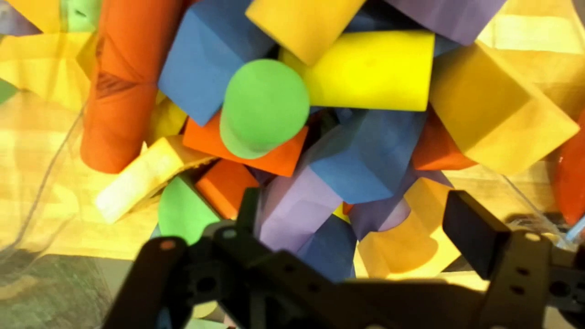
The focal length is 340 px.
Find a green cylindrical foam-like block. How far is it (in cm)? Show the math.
Pixel: (265, 108)
Endpoints: (237, 70), (282, 144)
Span in the image = √((282 − 237)² + (144 − 70)²) = 87 px
Physical span ≈ 3.7 cm
Depth = focal length × physical span ÷ span in the image = 340 × 3.7 ÷ 87 = 14.5 cm
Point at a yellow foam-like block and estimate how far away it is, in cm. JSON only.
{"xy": [374, 70], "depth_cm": 15.8}
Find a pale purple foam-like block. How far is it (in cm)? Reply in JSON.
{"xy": [297, 205], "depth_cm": 23.2}
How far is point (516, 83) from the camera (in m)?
0.15
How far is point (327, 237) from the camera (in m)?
0.26
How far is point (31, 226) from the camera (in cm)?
44.6
